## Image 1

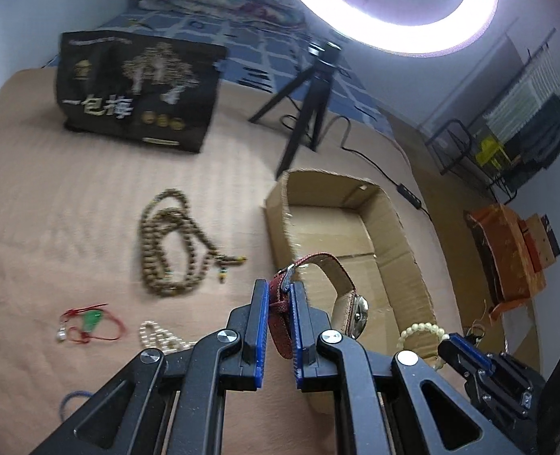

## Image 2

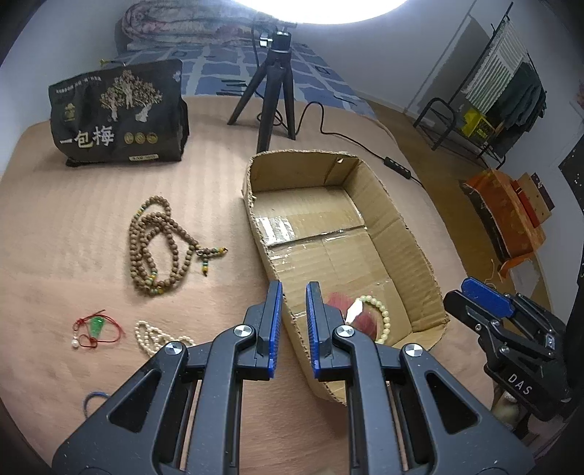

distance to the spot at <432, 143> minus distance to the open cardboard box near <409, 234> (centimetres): 128
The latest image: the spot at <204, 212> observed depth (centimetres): 25
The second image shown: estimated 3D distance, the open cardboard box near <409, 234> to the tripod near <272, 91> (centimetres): 25
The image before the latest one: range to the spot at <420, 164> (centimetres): 142
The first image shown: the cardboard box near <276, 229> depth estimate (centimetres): 26
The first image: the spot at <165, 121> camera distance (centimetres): 26
